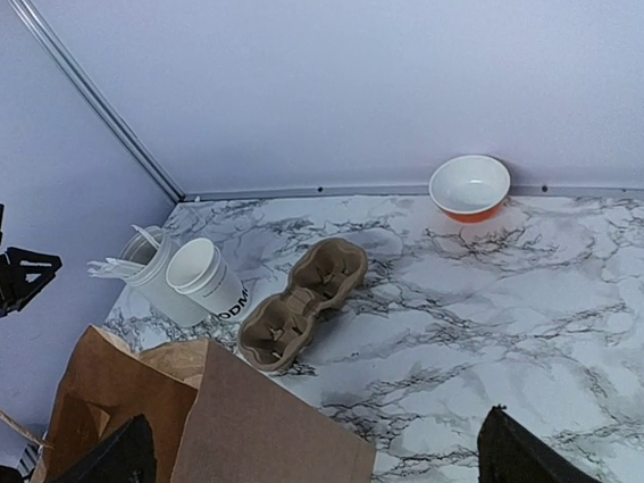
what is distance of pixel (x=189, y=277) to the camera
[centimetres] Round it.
About 55 cm

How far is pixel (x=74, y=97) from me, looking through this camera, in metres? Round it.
About 0.73 m

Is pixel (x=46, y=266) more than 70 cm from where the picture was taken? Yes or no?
No

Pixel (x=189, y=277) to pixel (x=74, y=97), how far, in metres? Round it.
About 0.56 m

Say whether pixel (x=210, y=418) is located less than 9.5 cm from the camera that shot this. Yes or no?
No

